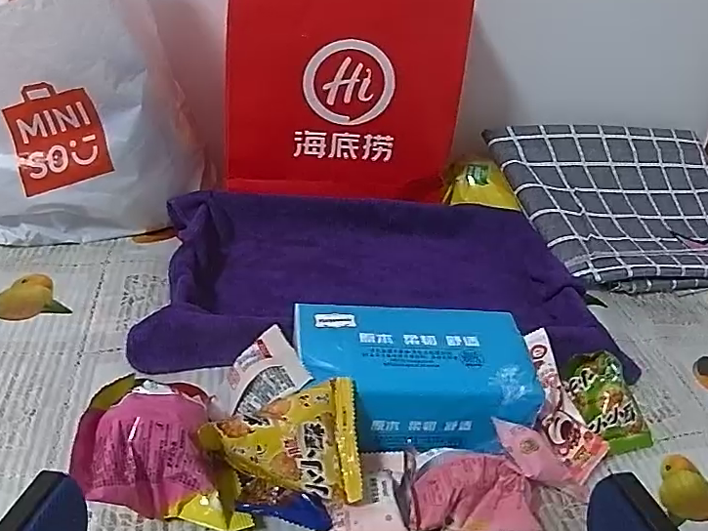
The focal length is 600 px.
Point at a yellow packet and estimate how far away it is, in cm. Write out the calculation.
Location: (302, 445)
Opposite edges: (220, 452), (355, 439)
Apparent size = √((355 − 220)² + (452 − 439)²) = 136 px
Physical size ≈ 7.2 cm
Depth = focal length × physical size ÷ apparent size = 600 × 7.2 ÷ 136 = 31.8 cm
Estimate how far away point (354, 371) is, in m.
0.35
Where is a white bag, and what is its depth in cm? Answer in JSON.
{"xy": [53, 102], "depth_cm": 45.1}
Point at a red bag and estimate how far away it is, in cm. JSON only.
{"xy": [346, 53], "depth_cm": 50.5}
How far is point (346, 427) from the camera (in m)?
0.32
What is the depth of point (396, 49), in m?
0.51
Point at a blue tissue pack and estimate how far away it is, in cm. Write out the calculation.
Location: (433, 375)
Opposite edges: (314, 376), (540, 385)
Apparent size = √((540 − 314)² + (385 − 376)²) = 226 px
Physical size ≈ 14.0 cm
Depth = focal length × physical size ÷ apparent size = 600 × 14.0 ÷ 226 = 37.2 cm
